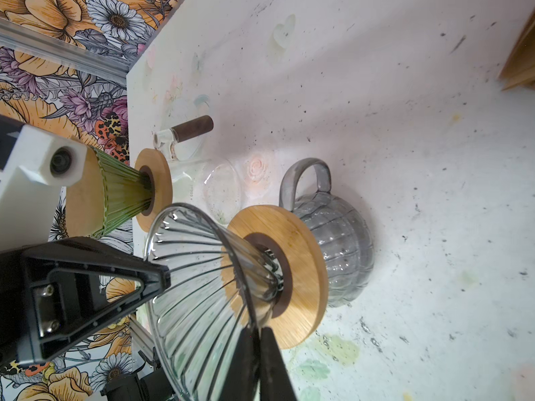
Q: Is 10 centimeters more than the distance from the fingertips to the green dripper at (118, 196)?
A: No.
